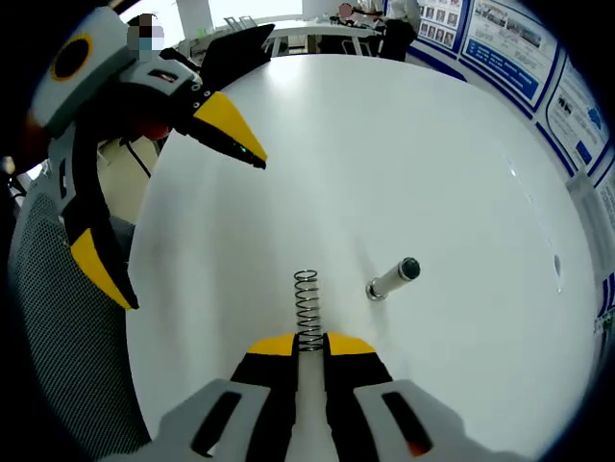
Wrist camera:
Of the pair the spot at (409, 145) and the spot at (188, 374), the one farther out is the spot at (409, 145).
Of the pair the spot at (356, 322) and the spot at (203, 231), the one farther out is the spot at (203, 231).
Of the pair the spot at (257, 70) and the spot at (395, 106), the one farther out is the spot at (257, 70).
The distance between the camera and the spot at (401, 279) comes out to 9.1 cm.
